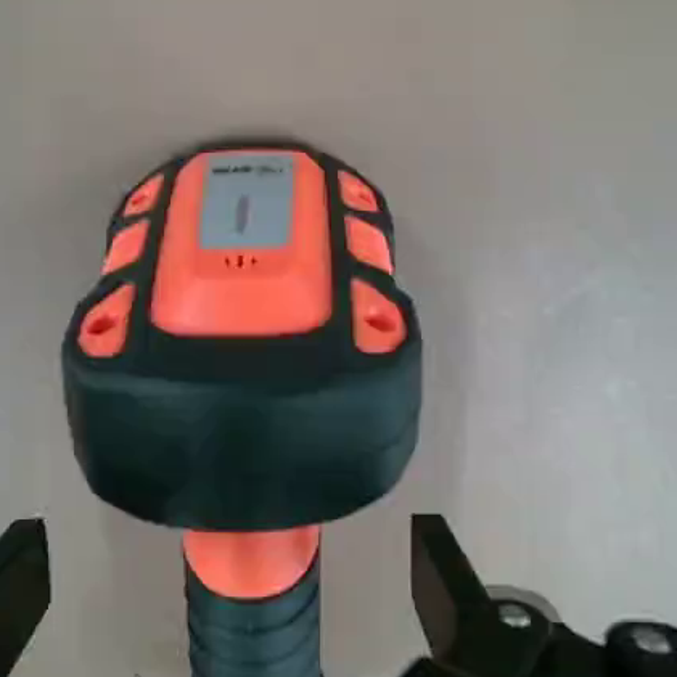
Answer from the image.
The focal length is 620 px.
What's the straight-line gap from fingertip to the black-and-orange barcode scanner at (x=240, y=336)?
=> 67 mm
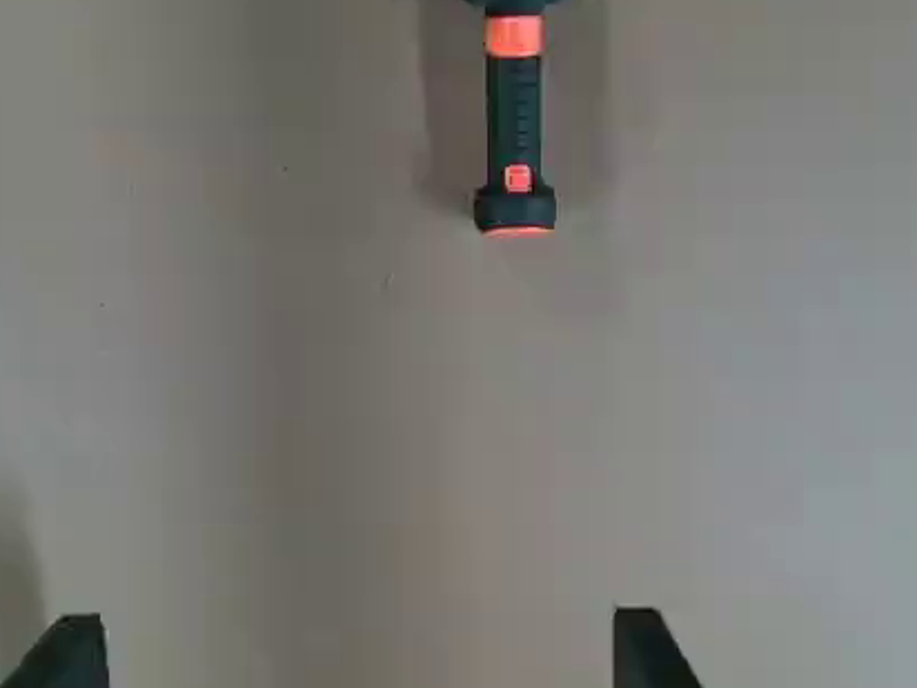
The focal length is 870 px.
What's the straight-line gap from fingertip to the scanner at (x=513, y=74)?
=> 390 mm
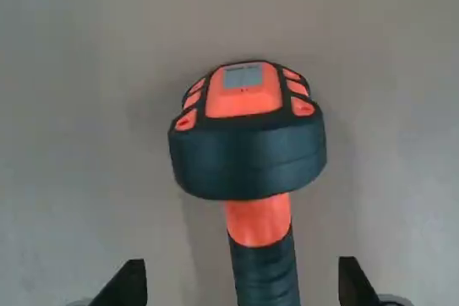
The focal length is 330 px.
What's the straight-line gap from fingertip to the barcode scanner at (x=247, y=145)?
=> 63 mm
